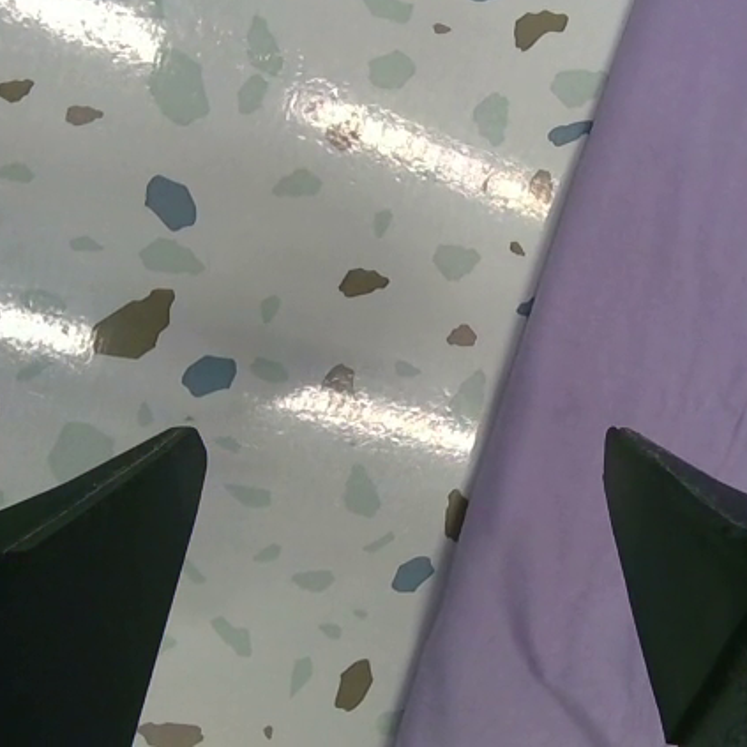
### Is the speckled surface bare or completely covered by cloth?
It is only partly covered, with a large area left bare.

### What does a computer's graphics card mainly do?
It mainly produces the images that are shown on the screen.

### Determine if the point located at (746, 253) is positioned left of the end effector.
Nope.

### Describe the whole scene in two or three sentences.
A shiny, pale surface with scattered brown, blue and green chip-like shapes fills the left side, with bright light reflecting off it. A smooth purple cloth lies over the right side. Two dark gripper fingers reach in from the lower left and lower right.

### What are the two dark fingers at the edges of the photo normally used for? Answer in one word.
Gripping

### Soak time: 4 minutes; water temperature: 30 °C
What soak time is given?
The soak time given is 4 minutes.

